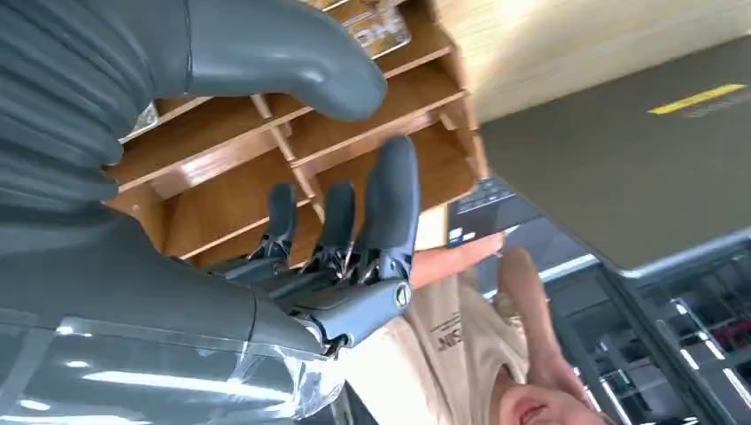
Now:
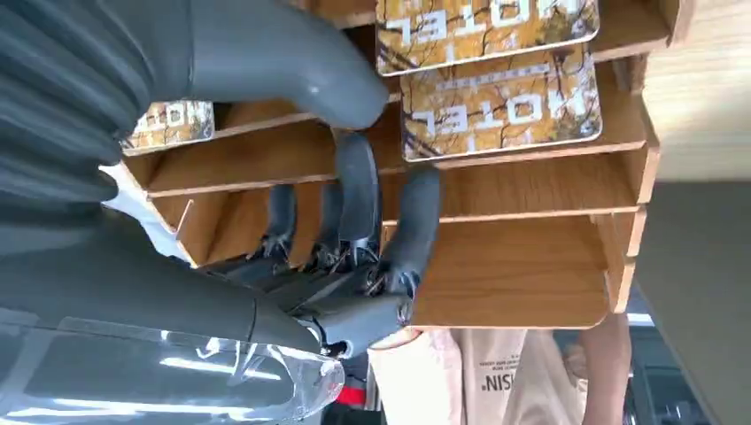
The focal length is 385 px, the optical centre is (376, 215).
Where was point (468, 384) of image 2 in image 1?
[427, 349]
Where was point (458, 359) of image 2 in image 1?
[411, 331]
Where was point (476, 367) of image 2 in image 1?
[428, 334]
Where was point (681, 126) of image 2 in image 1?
[492, 69]
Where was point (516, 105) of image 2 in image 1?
[359, 37]
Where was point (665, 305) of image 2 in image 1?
[519, 180]
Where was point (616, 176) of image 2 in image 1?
[442, 76]
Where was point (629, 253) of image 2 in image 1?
[471, 128]
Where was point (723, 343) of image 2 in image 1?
[556, 185]
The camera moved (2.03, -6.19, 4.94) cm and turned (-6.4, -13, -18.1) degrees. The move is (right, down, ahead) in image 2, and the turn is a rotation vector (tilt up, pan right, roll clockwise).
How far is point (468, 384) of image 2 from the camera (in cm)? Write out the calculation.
Same point in image 1: (427, 349)
Lens distortion: small
Without the rotation = (427, 349) rotated by (6.4, 13, 18.1) degrees = (476, 331)
Parallax in y = 331 − 384 = -53 px
Pixels from centre = 331 − 215 = 116 px
Depth = (focal length × move down − pixels from centre × move ahead) ÷ parallax = (385 × (-6.19) − 116 × 4.94) ÷ (-53) = (-2383.15 − 573.04) ÷ (-53) = -2956.19 ÷ (-53) = 55.8 cm
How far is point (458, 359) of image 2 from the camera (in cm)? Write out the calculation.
Same point in image 1: (411, 331)
Lens distortion: small
Without the rotation = (411, 331) rotated by (6.4, 13, 18.1) degrees = (466, 308)
Parallax in y = 308 − 359 = -51 px
Pixels from centre = 308 − 215 = 93 px
Depth = (focal length × move down − pixels from centre × move ahead) ÷ parallax = (385 × (-6.19) − 93 × 4.94) ÷ (-51) = (-2383.15 − 459.42) ÷ (-51) = -2842.57 ÷ (-51) = 55.7 cm
